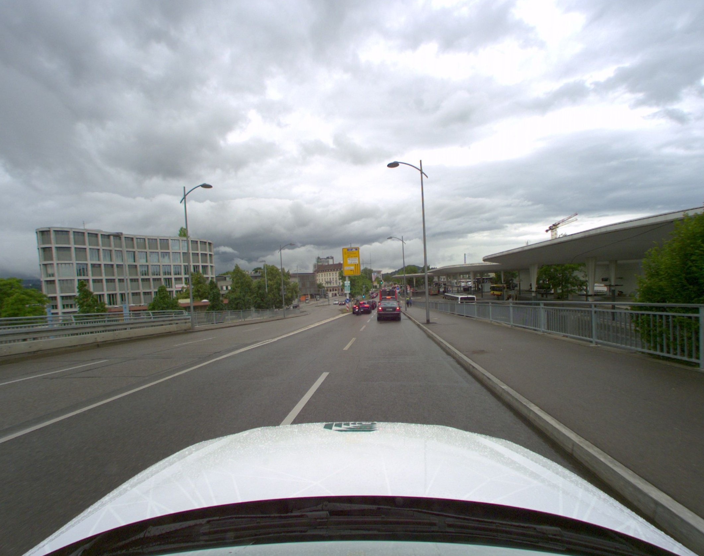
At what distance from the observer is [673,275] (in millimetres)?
5406

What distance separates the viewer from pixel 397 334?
13.6 metres

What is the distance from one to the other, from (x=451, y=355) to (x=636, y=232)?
11.8m

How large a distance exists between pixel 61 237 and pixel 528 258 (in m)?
91.5

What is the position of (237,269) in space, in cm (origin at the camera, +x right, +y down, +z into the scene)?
(-2721, -179, 7580)

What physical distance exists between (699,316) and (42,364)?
14184 millimetres

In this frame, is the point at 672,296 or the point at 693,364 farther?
the point at 672,296

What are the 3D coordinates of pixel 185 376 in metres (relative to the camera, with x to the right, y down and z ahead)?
(-3.38, 1.98, 6.34)

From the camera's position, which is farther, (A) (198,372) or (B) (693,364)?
(A) (198,372)

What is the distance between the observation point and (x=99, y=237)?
77.3 meters

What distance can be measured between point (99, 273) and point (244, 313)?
225 ft

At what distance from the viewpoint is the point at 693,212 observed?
539 centimetres

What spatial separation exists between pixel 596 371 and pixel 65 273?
95.5 m

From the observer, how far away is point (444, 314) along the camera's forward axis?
75.7 ft

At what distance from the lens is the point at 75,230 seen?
73152mm

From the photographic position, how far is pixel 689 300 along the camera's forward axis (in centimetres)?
521

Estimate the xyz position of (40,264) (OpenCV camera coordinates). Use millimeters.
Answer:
(-69131, -2902, 70262)

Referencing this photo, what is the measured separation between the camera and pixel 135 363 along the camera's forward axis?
312 inches

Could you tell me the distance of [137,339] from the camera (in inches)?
556

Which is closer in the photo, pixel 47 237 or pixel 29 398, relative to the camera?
pixel 29 398

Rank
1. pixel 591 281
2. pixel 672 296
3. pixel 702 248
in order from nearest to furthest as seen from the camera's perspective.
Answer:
pixel 702 248 → pixel 672 296 → pixel 591 281

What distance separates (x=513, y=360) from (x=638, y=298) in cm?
251

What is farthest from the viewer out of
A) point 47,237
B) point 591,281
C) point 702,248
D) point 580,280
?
point 47,237
